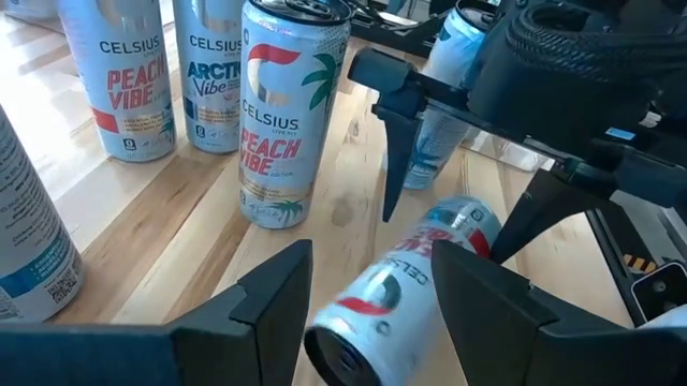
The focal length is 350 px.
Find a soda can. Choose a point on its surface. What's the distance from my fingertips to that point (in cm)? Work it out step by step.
Where the fingertips would meet: pixel (378, 256), depth ≈ 11.0 cm
Soda can: pixel (296, 30), depth ≈ 16.6 cm
Ahead = object depth − fingertip depth = 16.6 − 11.0 = 5.6 cm
Right of the fingertips ≈ -3.4 cm
Down from the fingertips ≈ -9.9 cm
Distance = √(ahead² + right² + down²) = √(5.6² + (-3.4)² + (-9.9)²) = 11.9 cm
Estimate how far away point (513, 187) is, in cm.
37.9
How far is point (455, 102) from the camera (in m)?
0.202
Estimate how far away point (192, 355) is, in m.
0.038
